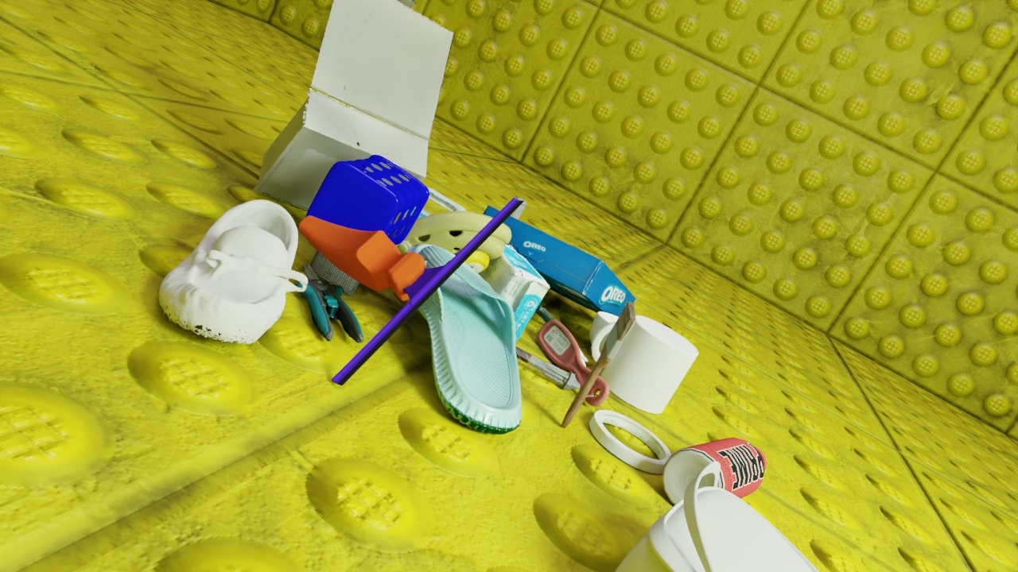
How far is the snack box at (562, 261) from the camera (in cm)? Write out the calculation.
Edge pixels: (510, 238), (635, 300)
True span across the view ≈ 20.9 cm
Span in pixels = √((635 − 510)² + (300 − 238)²) = 140 px
Focal length ≈ 730 px
Depth = focal length × true span / span in pixels = 730 × 20.9 / 140 = 109.0 cm
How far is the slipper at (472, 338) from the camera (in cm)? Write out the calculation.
Edge pixels: (451, 253), (478, 430)
True span across the view ≈ 17.8 cm
Span in pixels = √((478 − 451)² + (430 − 253)²) = 179 px
Depth = focal length × true span / span in pixels = 730 × 17.8 / 179 = 72.6 cm
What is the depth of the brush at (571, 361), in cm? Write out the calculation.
Edge pixels: (543, 324), (602, 403)
True span across the view ≈ 11.8 cm
Span in pixels = √((602 − 543)² + (403 − 324)²) = 99 px
Depth = focal length × true span / span in pixels = 730 × 11.8 / 99 = 87.0 cm
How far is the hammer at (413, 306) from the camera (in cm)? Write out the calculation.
Edge pixels: (331, 380), (581, 385)
True span across the view ≈ 28.1 cm
Span in pixels = √((581 − 331)² + (385 − 380)²) = 250 px
Depth = focal length × true span / span in pixels = 730 × 28.1 / 250 = 82.1 cm
